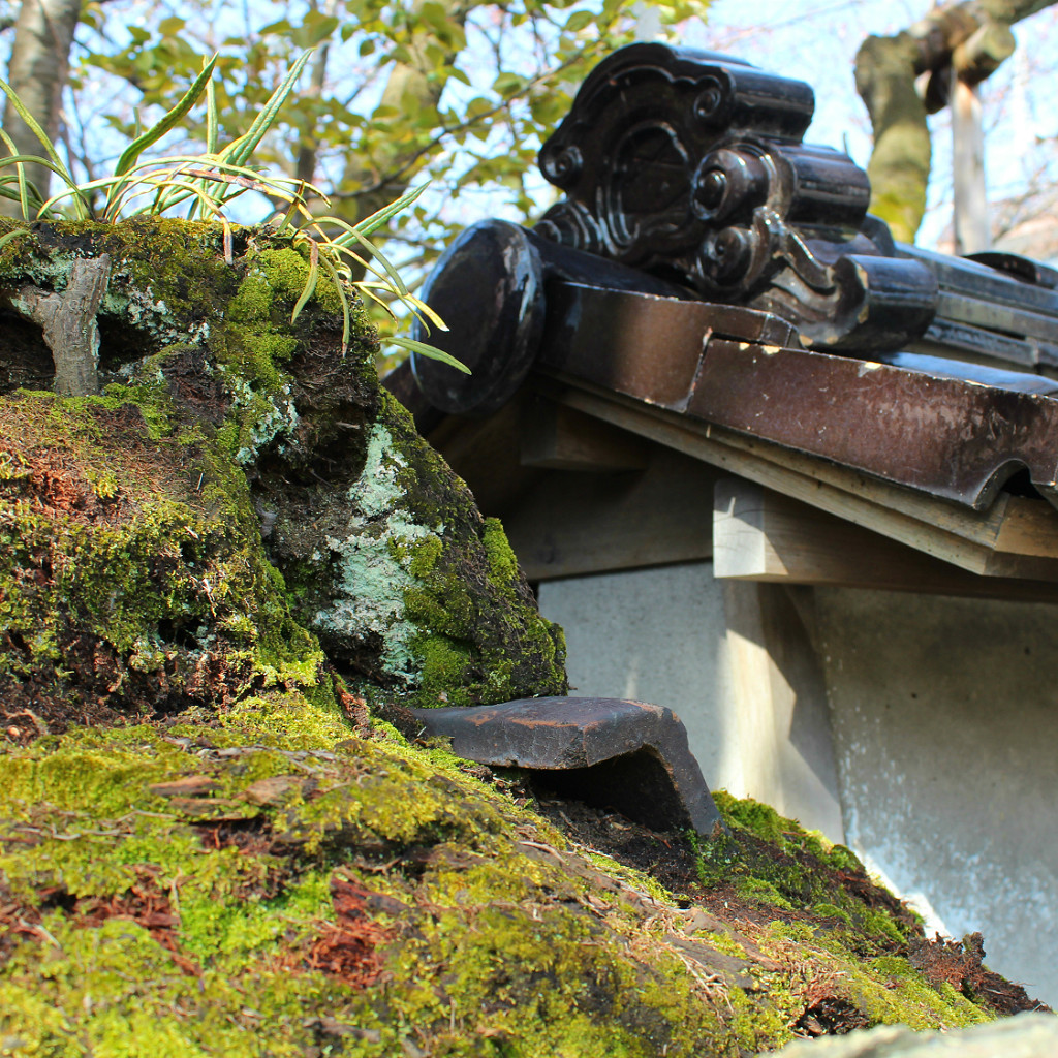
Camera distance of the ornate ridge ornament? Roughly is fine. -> 1.3 meters
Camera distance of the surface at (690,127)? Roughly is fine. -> 1.4 meters
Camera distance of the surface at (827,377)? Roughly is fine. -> 1.1 meters
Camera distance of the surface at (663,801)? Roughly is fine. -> 0.9 meters
